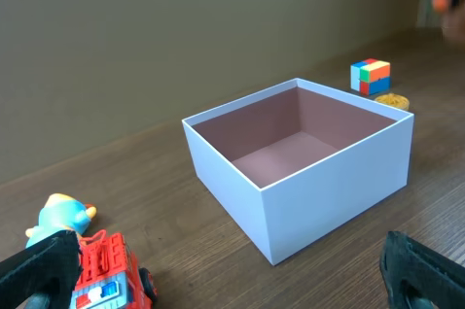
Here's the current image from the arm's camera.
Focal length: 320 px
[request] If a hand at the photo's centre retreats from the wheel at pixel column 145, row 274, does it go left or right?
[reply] right
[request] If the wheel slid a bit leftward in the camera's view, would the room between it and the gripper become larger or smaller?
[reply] larger
